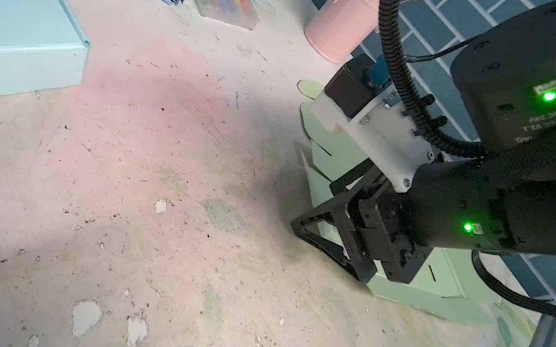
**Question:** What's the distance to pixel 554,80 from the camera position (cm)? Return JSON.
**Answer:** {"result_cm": 17.5}

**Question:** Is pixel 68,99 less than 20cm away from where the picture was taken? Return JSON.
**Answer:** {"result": false}

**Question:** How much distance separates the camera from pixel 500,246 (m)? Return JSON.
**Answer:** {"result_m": 0.242}

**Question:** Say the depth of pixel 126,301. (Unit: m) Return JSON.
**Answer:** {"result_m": 0.216}

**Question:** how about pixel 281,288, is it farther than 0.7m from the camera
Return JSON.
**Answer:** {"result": false}

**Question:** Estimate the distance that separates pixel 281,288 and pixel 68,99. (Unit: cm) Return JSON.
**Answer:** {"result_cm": 25.0}

